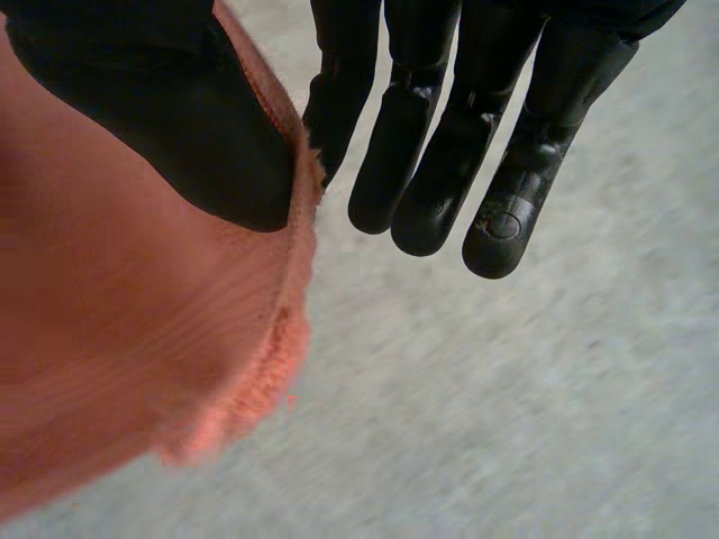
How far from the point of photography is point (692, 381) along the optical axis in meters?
0.741

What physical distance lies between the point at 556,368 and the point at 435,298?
230 millimetres

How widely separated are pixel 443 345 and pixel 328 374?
17.0 centimetres

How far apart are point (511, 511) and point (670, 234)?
1.691ft

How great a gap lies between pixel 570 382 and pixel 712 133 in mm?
495

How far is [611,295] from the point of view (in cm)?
70.4

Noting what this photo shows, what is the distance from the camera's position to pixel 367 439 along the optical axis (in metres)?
0.599

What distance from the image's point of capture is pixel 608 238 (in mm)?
704

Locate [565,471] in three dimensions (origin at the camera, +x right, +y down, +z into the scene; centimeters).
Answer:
(32.3, 31.6, 67.5)

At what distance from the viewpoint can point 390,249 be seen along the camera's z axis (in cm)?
61.9

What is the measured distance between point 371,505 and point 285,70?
60.3 cm

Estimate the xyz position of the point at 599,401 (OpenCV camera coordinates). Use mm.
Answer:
(385, 214, 694)

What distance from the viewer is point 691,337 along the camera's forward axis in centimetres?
74.0

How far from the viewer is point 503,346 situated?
0.657 metres

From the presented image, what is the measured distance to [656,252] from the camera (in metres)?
0.724

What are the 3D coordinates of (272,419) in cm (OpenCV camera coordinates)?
(-10.7, 19.8, 56.8)

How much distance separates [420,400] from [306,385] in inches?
6.47

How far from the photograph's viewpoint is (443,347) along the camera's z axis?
633mm
